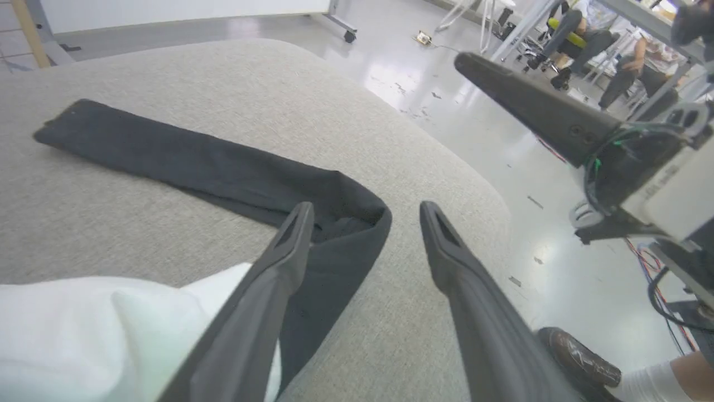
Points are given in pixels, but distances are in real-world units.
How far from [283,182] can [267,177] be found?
0.045 feet

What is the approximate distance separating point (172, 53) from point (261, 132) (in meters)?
0.170

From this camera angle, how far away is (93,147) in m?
0.195

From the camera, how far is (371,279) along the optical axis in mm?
214

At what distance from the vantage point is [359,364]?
17.3 cm

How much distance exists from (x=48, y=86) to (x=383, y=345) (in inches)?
13.40

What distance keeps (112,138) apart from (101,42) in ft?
2.753

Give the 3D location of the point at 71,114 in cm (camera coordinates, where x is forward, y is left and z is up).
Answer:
(20.4, 22.0, 6.0)

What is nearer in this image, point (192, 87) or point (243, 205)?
point (243, 205)

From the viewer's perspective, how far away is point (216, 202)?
207 mm

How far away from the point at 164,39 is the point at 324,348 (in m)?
1.089

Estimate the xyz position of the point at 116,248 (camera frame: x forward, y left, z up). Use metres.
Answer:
(0.161, 0.144, -0.034)

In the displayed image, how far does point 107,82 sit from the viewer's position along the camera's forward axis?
0.248 metres

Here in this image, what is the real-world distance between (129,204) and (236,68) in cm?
23.8

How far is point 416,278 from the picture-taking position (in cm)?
22.7

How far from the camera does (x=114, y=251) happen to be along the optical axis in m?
0.160

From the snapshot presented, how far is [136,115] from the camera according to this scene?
0.224 metres

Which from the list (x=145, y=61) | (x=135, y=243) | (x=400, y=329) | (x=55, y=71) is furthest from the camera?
(x=145, y=61)

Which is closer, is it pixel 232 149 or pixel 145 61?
pixel 232 149

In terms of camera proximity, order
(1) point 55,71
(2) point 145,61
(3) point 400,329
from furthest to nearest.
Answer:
(2) point 145,61, (1) point 55,71, (3) point 400,329

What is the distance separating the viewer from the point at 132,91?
9.92 inches

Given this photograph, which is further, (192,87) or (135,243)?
(192,87)

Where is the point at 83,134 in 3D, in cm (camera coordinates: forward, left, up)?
(19.8, 20.3, 4.3)
